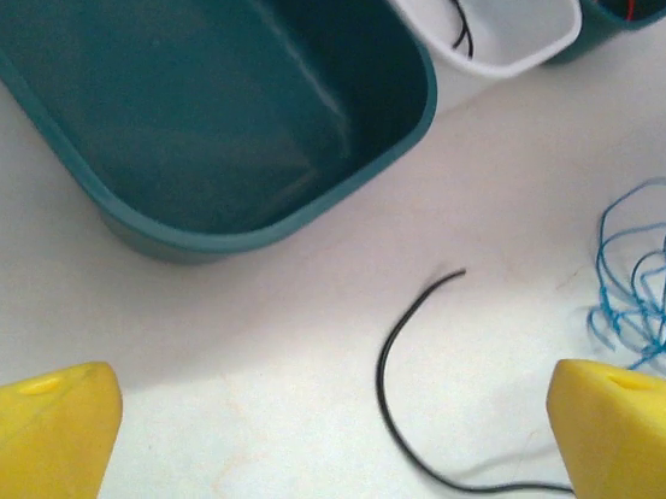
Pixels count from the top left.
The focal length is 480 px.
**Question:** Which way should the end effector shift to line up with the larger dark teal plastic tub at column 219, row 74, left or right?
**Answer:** left

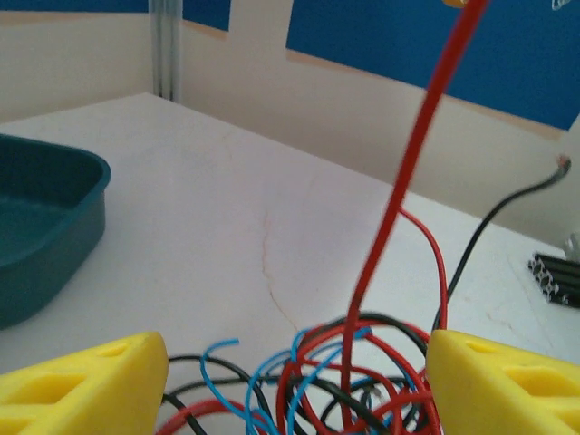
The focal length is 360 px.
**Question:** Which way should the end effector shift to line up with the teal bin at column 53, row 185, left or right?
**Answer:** left

